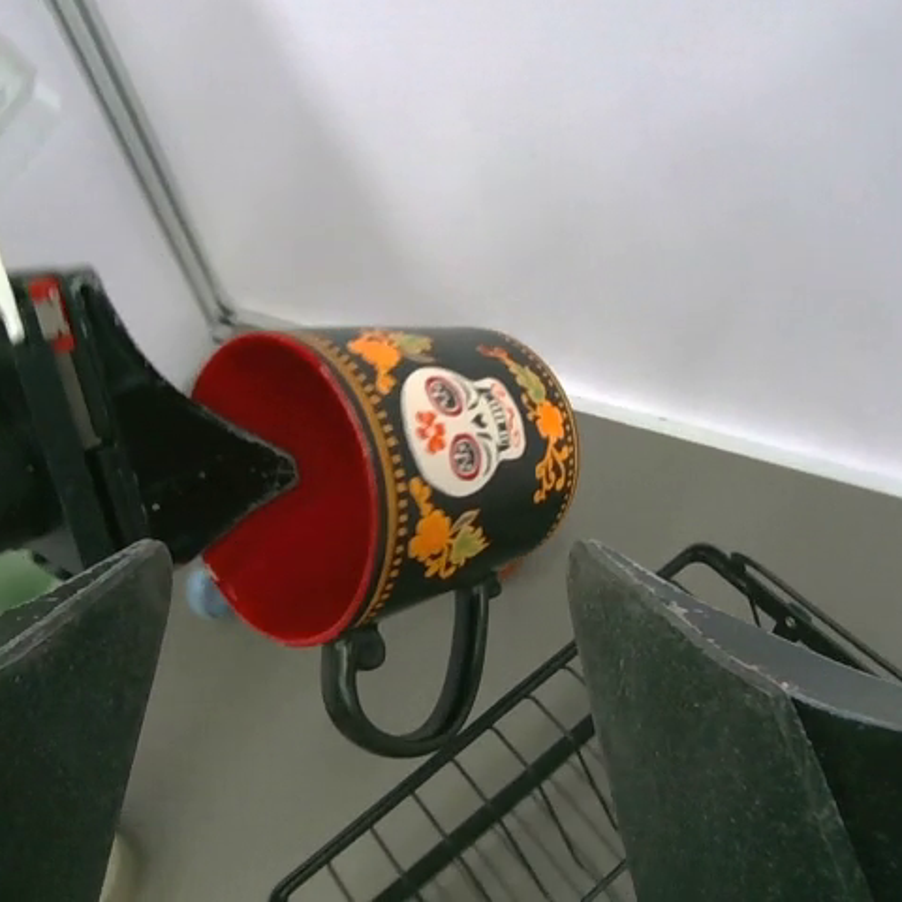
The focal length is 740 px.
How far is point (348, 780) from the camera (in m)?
0.56
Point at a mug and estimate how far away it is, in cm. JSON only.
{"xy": [429, 440], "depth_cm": 22.2}
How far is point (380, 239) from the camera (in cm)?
73.0
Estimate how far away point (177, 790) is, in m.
0.58
